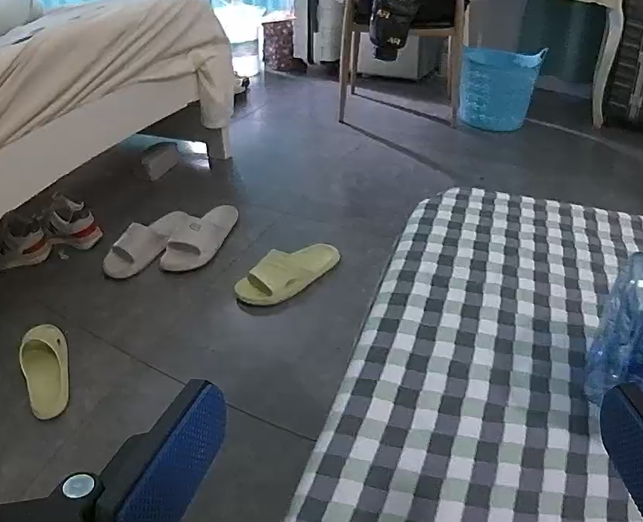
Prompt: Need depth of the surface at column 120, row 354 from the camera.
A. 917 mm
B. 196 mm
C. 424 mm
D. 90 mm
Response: A

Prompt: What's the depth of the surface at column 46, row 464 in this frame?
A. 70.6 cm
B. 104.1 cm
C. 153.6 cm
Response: A

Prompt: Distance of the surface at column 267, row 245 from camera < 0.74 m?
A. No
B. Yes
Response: A

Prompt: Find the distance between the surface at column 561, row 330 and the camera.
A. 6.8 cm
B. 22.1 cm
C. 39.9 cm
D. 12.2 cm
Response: B

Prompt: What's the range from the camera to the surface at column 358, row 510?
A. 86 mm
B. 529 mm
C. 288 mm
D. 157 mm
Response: D

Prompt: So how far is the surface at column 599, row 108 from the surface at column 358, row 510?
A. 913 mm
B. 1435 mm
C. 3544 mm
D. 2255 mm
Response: D

